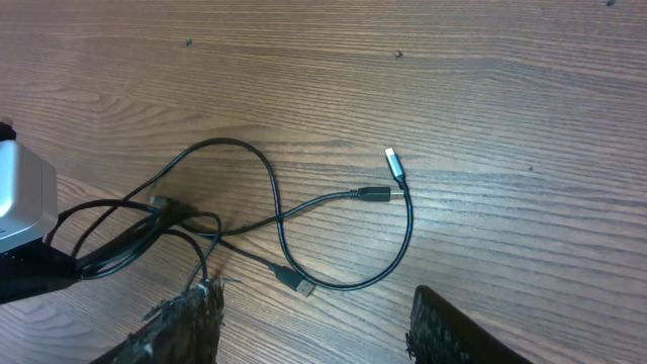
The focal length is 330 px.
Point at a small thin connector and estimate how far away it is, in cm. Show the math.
Position in the image: (288, 277)
Endpoints: (272, 266), (311, 292)
Size in the image = √((311 - 272)² + (292 - 266)²) = 47 px
Actual size ≈ 4.6 cm
Depth = focal length × actual size / size in the image = 330 × 4.6 / 47 = 32.3 cm
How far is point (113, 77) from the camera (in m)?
0.46
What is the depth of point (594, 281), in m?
0.24
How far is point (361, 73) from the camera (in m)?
0.34
